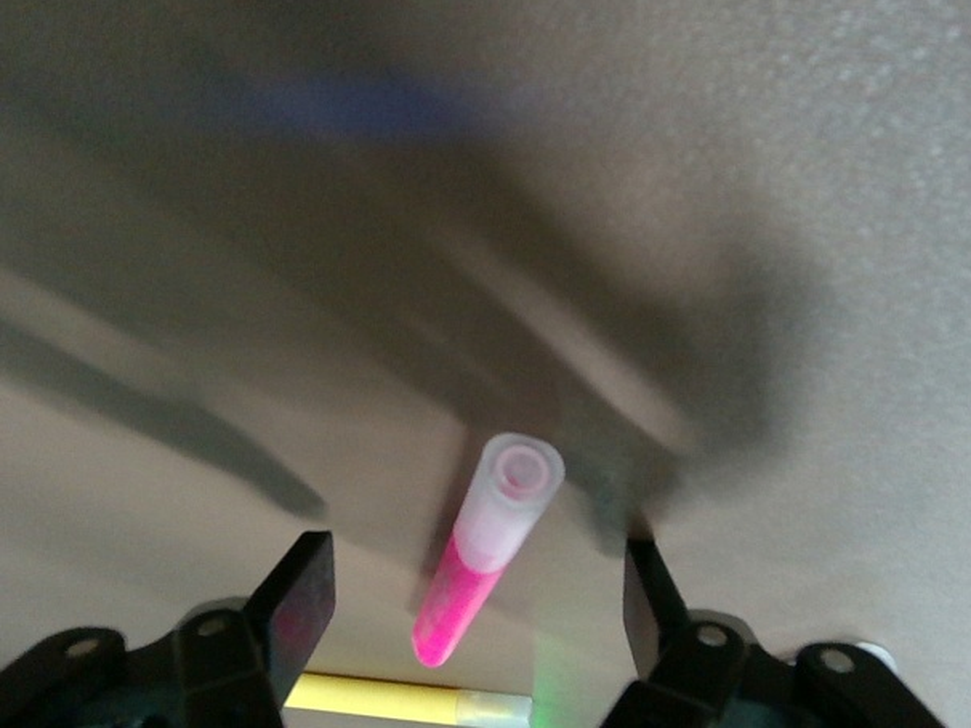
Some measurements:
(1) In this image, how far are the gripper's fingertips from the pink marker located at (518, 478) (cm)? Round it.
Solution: roughly 6 cm
